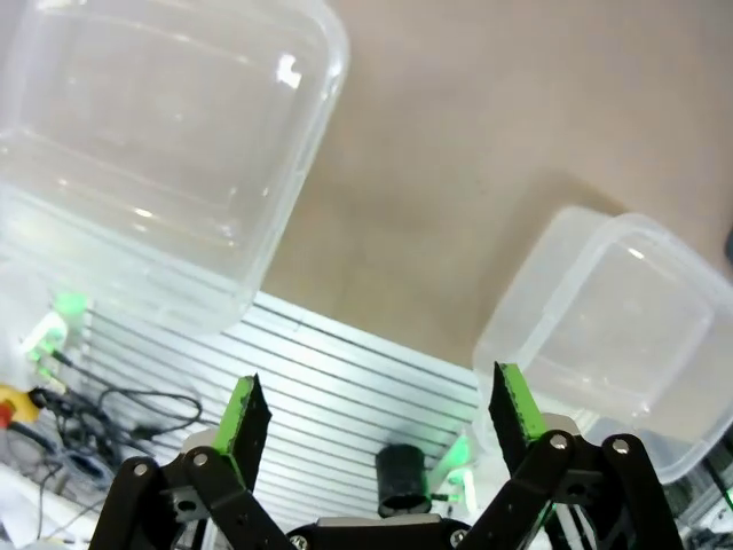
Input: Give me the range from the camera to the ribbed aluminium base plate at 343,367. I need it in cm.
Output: 55.3
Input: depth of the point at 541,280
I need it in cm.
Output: 32.5
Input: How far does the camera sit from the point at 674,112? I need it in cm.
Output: 27.4
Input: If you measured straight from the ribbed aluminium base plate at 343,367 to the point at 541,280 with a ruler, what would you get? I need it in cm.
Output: 31.0
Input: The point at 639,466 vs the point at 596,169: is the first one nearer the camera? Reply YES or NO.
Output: YES
